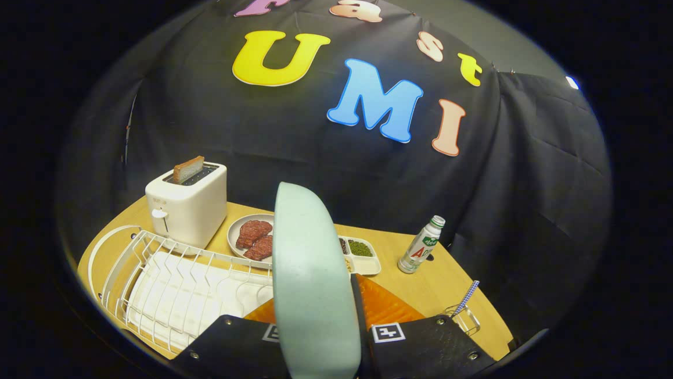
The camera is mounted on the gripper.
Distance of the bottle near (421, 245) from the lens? I'd estimate 41.0 centimetres.
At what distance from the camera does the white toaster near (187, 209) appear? Approximately 25.8 centimetres.
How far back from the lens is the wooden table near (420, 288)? It's about 38.9 centimetres away.
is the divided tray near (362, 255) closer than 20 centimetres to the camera no
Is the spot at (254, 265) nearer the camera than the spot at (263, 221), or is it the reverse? Closer: the spot at (254, 265)
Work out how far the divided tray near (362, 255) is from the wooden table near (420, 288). Close to 18.8 centimetres.
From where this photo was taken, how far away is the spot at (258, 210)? Around 55.4 centimetres.
